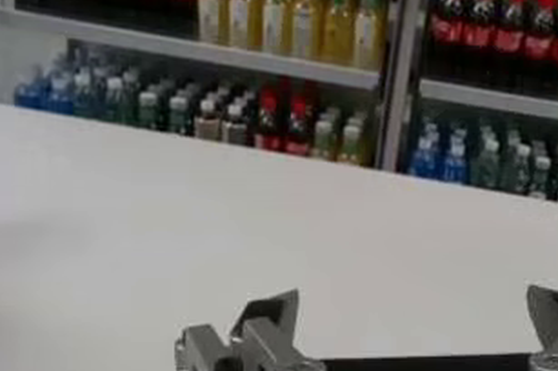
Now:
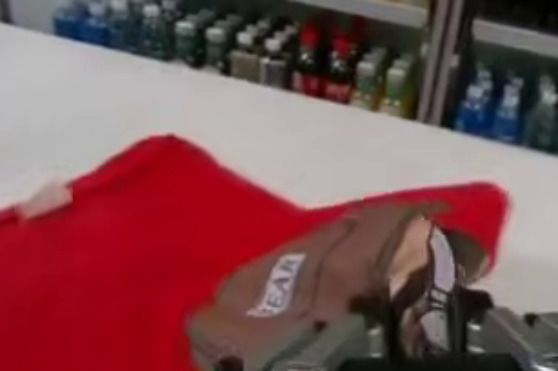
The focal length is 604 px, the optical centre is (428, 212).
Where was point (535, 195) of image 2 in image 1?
[506, 226]
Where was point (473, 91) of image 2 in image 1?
[423, 143]
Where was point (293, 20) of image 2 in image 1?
[250, 86]
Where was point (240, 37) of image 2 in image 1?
[203, 104]
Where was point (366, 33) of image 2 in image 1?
[320, 96]
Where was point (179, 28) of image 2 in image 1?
[142, 98]
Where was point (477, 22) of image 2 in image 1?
[423, 82]
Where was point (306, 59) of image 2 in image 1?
[266, 121]
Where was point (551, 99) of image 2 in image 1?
[493, 145]
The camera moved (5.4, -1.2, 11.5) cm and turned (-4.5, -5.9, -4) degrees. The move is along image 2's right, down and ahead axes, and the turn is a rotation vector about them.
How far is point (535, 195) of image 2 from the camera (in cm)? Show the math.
Match in image 1: (506, 226)
Lens distortion: small
With the camera's turn undone = (506, 226) rotated by (4.5, 5.9, 4) degrees = (571, 186)
Disparity in x = 571 - 535 = 36 px
Pixels from centre = 571 - 428 = 143 px
Depth = (focal length * move right - pixels from centre * move ahead) / disparity = (604 * 5.4 - 143 * 11.5) / 36 = (3261.6 - 1644.5) / 36 = 1617.1 / 36 = 44.9 cm
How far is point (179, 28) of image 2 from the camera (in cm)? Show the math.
Match in image 1: (142, 98)
Lens distortion: small
With the camera's turn undone = (142, 98) rotated by (4.5, 5.9, 4) degrees = (220, 37)
Disparity in x = 220 - 179 = 41 px
Pixels from centre = 220 - 428 = -208 px
Depth = (focal length * move right - pixels from centre * move ahead) / disparity = (604 * 5.4 - (-208) * 11.5) / 41 = (3261.6 - (-2392)) / 41 = 5653.6 / 41 = 137.9 cm
